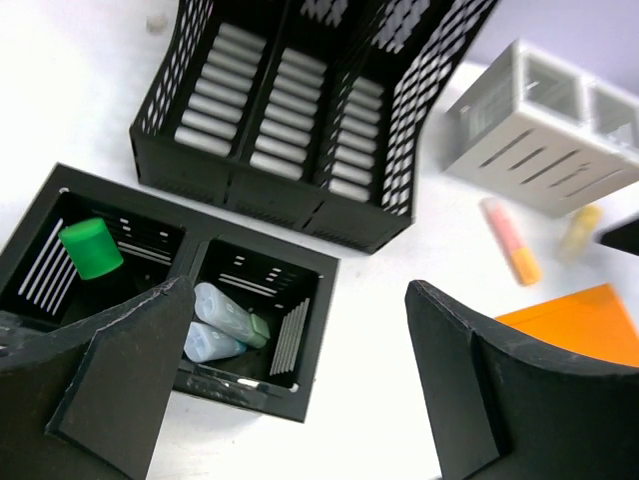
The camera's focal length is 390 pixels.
The lateral offset of the white slotted box at pixel column 544, row 130 from the gripper fingertips is 254mm right.
In the pointing direction, the distance still to close between the jaws and the white slotted box at pixel column 544, row 130 is 280mm.
